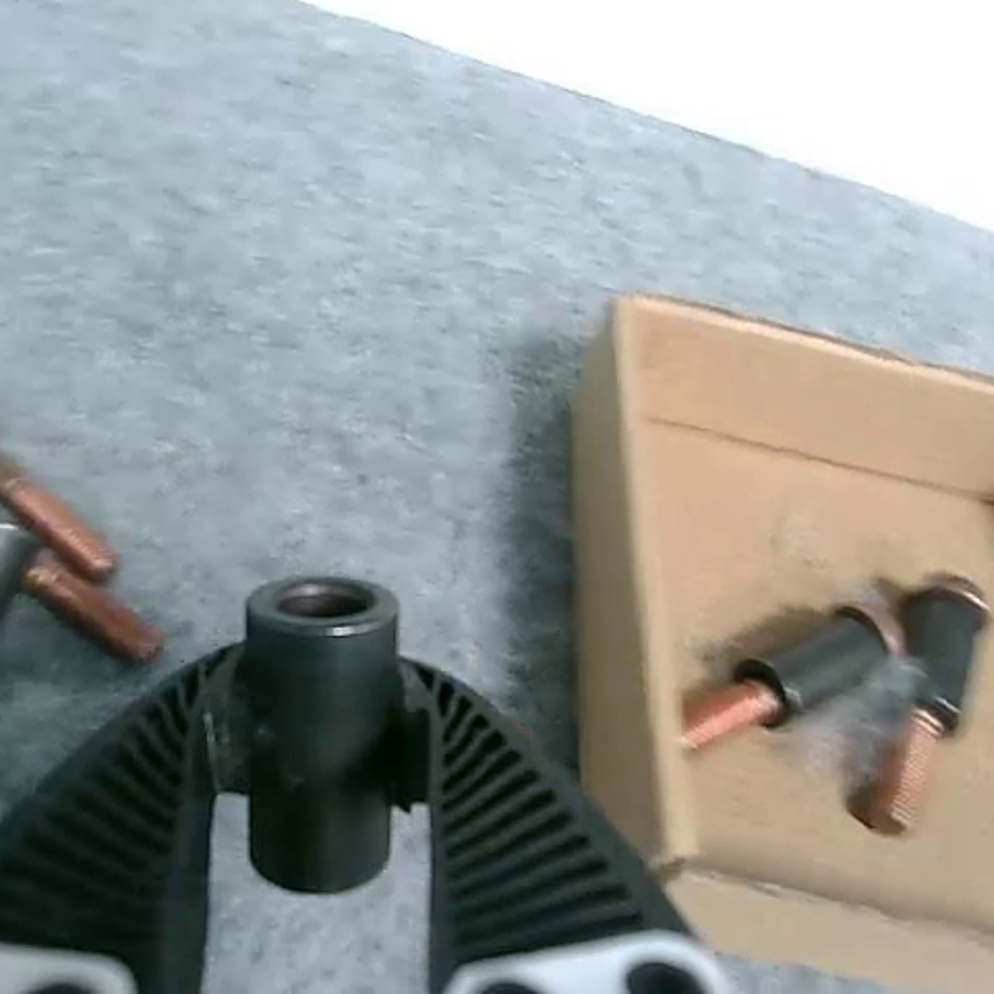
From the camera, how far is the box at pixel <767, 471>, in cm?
27.6 centimetres
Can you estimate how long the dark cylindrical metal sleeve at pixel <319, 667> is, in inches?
1.5 inches
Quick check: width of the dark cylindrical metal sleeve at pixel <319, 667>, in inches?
0.7 inches
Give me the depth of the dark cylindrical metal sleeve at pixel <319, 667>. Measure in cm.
10.9 centimetres
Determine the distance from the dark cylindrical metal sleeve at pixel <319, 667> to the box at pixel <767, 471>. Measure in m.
0.209 metres
